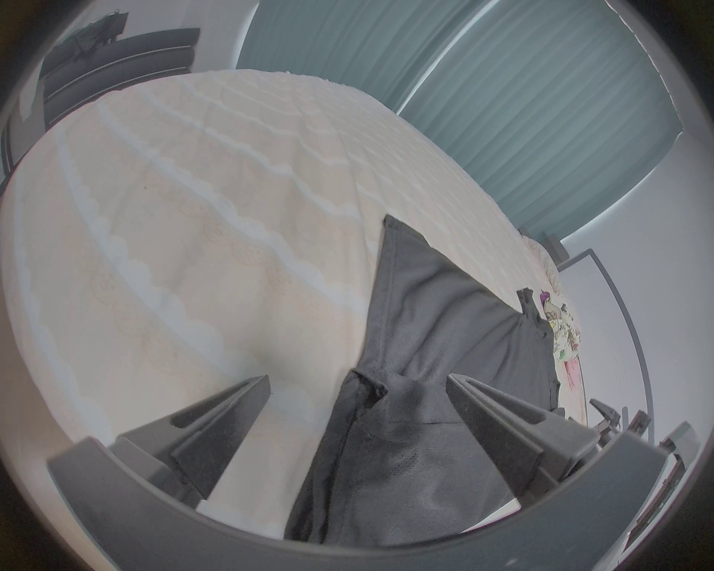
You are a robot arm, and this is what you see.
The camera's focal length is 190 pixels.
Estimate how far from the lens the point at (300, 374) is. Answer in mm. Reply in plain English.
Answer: The estimated depth of the point at (300, 374) from the camera is 103 mm.
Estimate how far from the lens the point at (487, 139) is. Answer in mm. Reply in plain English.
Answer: The estimated depth of the point at (487, 139) from the camera is 1035 mm.
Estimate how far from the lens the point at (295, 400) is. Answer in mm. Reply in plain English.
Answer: The estimated depth of the point at (295, 400) from the camera is 95 mm.
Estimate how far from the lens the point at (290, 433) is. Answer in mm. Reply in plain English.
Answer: The estimated depth of the point at (290, 433) from the camera is 85 mm.
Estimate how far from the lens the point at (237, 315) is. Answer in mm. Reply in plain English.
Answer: The estimated depth of the point at (237, 315) from the camera is 99 mm.
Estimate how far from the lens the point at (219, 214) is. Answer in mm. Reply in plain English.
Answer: The estimated depth of the point at (219, 214) from the camera is 119 mm.
